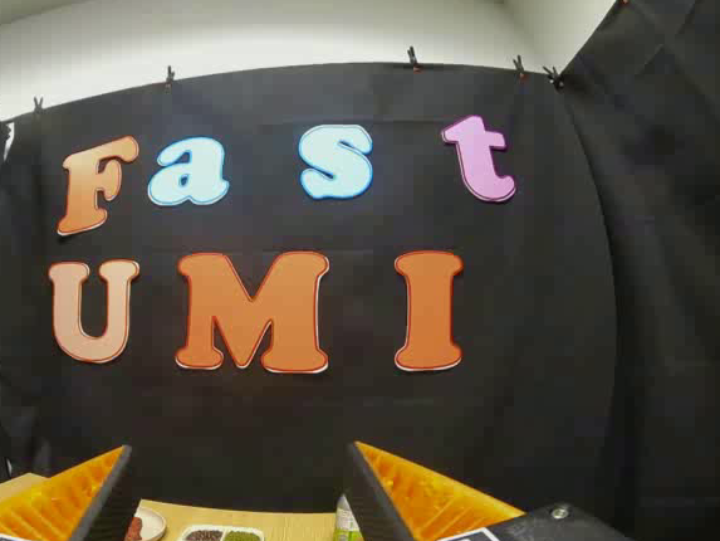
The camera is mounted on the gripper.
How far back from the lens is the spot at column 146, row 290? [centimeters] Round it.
99 cm
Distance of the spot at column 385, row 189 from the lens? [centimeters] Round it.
113 cm
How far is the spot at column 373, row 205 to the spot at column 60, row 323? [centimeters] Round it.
98 cm
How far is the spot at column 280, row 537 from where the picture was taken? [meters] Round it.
0.65 m
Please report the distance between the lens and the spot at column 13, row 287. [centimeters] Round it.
99 cm
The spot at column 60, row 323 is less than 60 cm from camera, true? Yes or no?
no
